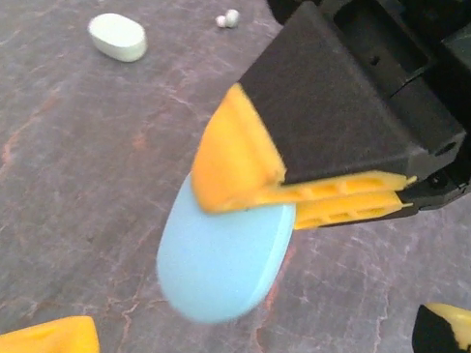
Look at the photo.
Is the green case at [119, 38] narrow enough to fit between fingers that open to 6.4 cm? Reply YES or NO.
YES
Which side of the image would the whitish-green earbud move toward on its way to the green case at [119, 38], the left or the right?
Left
